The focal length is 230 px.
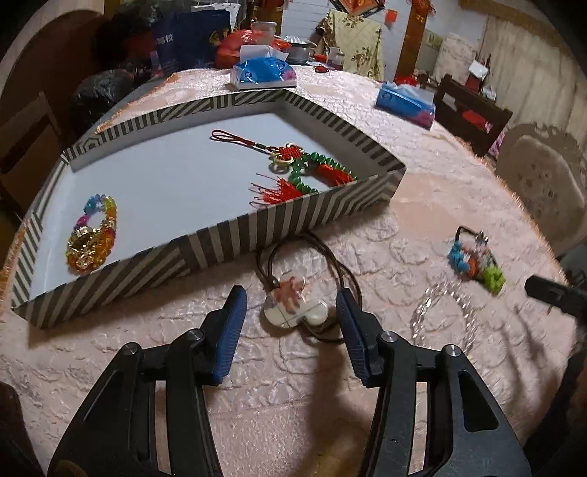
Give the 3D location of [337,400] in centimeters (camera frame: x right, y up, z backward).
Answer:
(2.4, -8.3, -9.4)

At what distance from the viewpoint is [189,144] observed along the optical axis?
0.734 feet

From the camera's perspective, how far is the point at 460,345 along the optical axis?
112 millimetres

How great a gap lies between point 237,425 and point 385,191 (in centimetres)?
19.4

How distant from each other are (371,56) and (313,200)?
3.254 metres

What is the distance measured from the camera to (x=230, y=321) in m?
0.091

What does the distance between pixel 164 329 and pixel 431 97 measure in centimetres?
57.6

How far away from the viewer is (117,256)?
13.0cm

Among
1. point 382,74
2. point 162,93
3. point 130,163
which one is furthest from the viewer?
point 382,74

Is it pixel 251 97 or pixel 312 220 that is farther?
pixel 251 97

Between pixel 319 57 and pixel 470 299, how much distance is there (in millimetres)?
2026

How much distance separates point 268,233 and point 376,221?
9.3cm

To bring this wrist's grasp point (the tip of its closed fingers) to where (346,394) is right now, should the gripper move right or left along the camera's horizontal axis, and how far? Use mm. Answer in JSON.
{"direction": "right", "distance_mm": 30}

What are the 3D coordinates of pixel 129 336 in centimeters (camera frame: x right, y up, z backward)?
(-9.5, -5.7, -10.0)

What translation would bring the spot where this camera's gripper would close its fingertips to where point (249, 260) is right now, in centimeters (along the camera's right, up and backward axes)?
(-2.6, 2.2, -1.2)

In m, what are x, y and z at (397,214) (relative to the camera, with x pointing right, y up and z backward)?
(0.096, 0.023, -0.185)

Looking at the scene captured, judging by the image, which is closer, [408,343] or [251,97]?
[408,343]

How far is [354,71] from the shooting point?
2.255m

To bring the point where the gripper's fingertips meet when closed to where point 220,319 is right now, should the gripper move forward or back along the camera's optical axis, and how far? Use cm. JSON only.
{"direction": "back", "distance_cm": 4.1}

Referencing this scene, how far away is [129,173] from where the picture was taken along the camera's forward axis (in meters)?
0.187

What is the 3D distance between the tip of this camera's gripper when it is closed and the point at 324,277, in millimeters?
27

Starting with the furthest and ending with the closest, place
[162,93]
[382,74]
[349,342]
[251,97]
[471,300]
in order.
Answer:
[382,74] → [162,93] → [251,97] → [471,300] → [349,342]

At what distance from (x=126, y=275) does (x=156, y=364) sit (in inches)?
2.24

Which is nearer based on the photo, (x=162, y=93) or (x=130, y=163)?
(x=130, y=163)

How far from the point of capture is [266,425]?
83 millimetres

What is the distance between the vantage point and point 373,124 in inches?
12.74

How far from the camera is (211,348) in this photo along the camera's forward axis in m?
0.074
